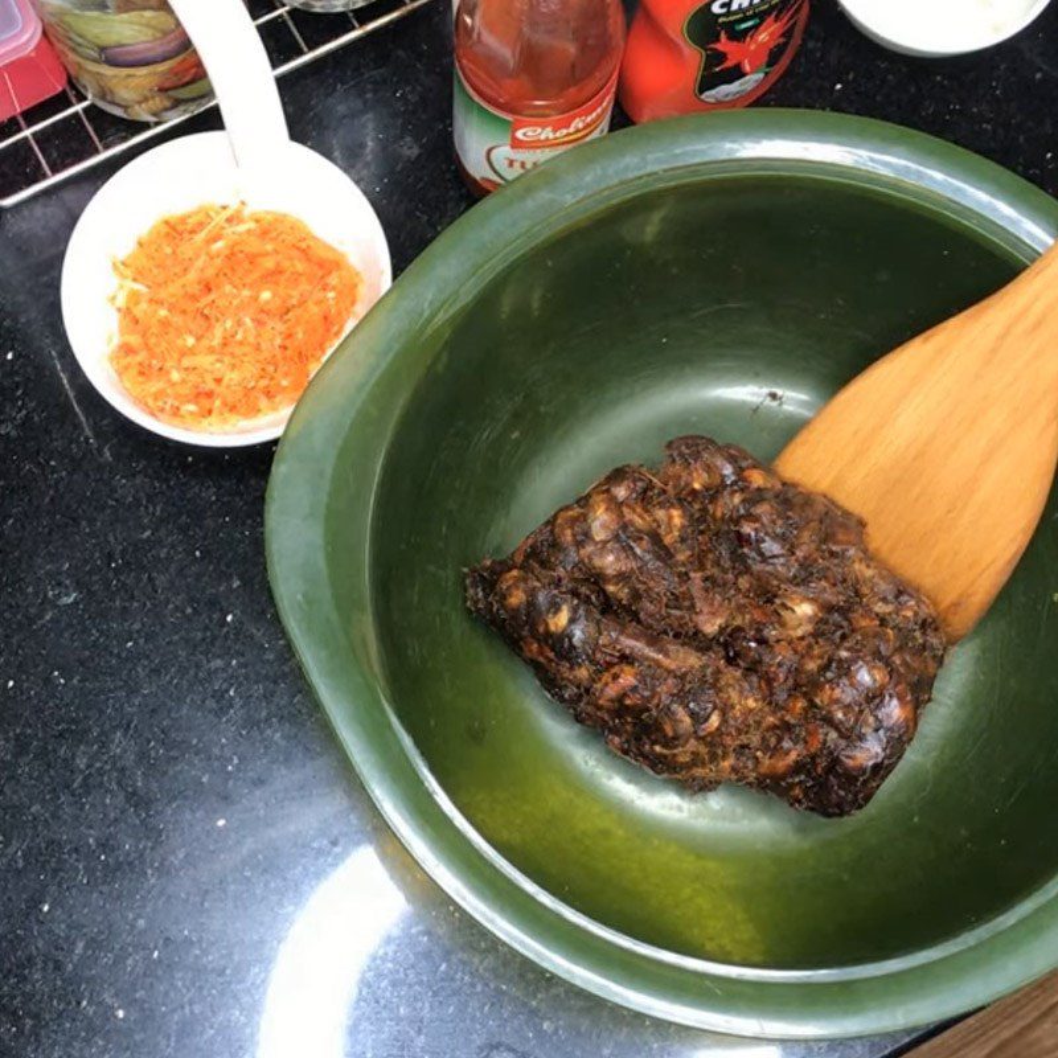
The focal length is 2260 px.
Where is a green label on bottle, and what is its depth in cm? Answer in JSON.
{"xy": [517, 135], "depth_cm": 79.1}
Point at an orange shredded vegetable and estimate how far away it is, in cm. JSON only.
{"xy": [228, 315], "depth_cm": 81.1}
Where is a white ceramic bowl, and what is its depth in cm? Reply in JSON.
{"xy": [181, 193], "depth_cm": 82.0}
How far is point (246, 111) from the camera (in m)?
0.776
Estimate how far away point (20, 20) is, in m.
0.825
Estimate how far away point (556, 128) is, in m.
0.786
